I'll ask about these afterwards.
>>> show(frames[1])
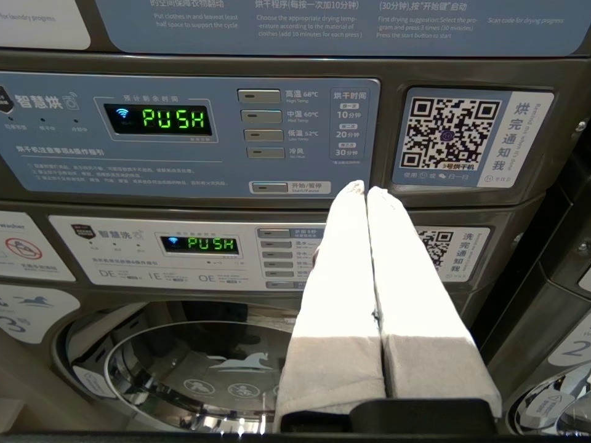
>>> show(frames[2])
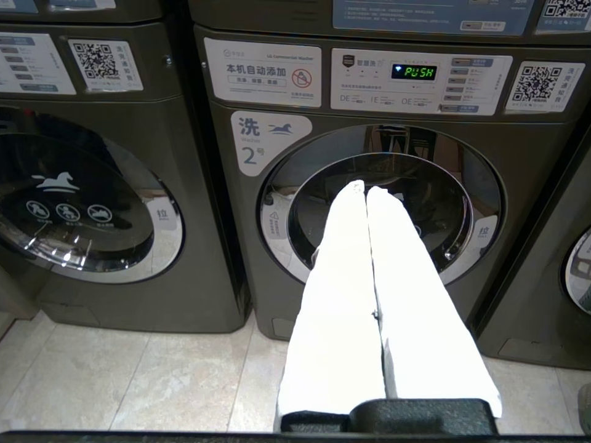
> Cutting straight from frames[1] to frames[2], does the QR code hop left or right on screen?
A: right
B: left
B
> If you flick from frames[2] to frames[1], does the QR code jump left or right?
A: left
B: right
B
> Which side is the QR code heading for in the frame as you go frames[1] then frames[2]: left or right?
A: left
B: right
A
